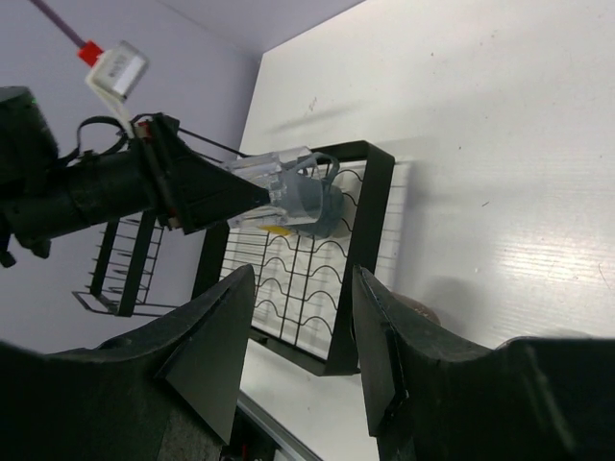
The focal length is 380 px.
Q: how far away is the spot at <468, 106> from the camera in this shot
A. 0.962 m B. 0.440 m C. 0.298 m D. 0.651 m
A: B
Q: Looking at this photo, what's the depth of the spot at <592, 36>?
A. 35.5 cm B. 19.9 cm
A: A
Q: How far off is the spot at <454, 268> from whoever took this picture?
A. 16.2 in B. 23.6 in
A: A
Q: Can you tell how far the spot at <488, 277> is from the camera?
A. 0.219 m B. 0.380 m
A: B
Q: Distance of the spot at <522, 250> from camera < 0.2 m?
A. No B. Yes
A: A
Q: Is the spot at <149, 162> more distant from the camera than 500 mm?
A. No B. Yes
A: A
